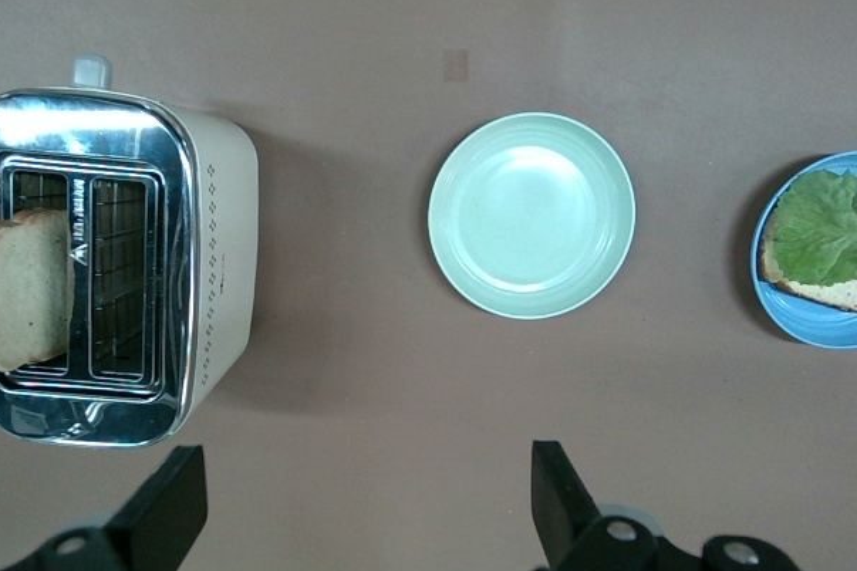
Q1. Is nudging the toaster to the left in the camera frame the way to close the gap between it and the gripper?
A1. no

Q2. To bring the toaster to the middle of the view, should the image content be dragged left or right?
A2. right

